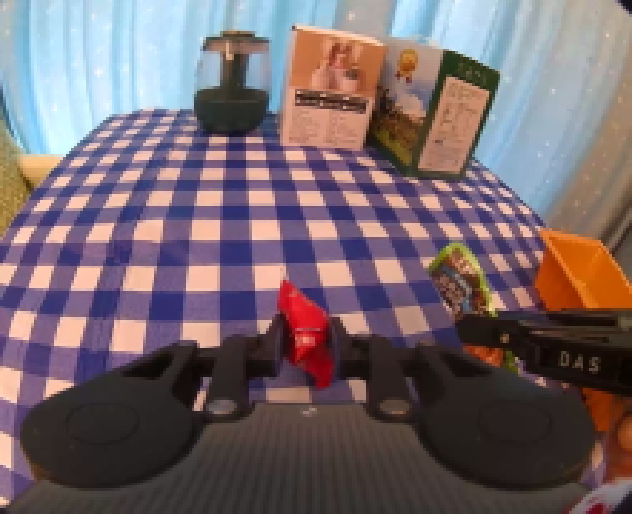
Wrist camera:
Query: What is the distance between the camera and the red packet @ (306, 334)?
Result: 13.1 cm
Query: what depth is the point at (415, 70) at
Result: 34.7 cm
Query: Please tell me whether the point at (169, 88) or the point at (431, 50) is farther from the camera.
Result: the point at (169, 88)
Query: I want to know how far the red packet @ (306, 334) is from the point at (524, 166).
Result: 94.4 cm
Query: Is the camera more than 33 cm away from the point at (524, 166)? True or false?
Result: true
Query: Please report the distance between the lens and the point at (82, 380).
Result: 14.7 cm
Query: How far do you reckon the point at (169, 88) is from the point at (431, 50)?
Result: 66.9 cm
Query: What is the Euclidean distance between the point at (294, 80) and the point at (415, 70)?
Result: 17.7 cm
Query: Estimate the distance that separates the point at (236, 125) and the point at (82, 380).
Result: 40.6 cm
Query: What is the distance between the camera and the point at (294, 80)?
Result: 37.5 cm
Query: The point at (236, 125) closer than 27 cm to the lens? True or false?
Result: false
